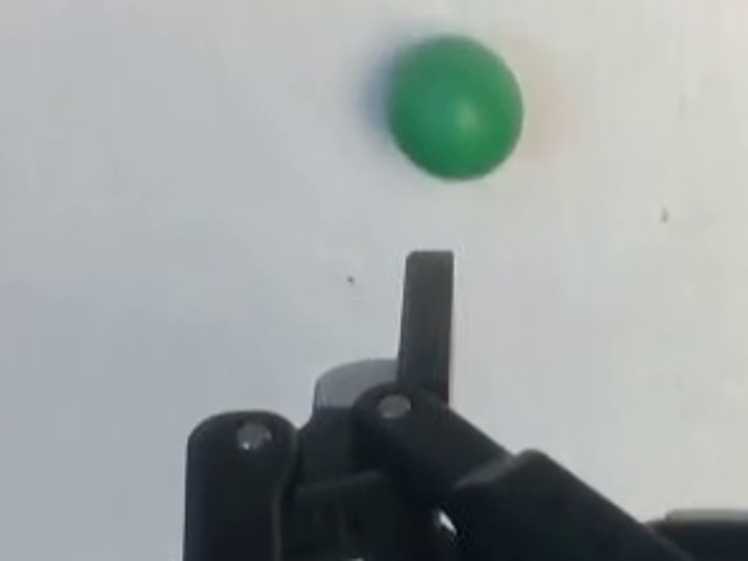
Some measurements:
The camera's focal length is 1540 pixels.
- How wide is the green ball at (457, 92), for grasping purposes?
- About 4.1 cm, judging by the image.
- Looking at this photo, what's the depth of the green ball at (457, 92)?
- I'd say 46.9 cm.
